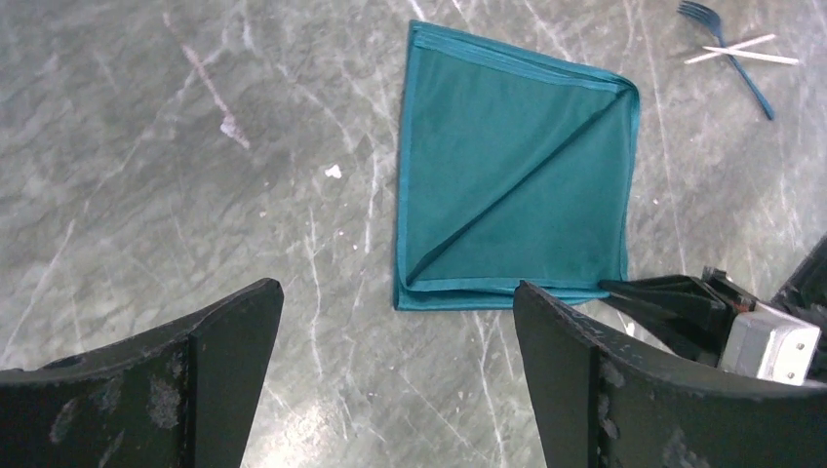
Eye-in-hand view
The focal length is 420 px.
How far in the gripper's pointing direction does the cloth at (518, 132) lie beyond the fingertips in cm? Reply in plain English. To be level with the cloth, the gripper must still advance 25.0 cm.
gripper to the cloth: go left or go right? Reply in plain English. With the gripper as reference, the cloth sits to the right.
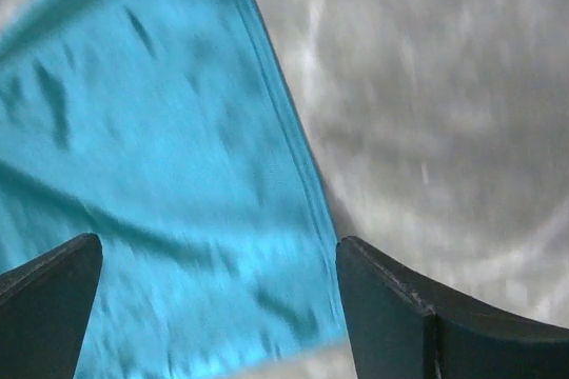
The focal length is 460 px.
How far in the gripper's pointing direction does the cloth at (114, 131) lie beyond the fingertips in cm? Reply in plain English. To be level with the cloth, the gripper must still advance 11.3 cm.
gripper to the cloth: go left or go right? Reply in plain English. With the gripper as reference, the cloth sits to the left.
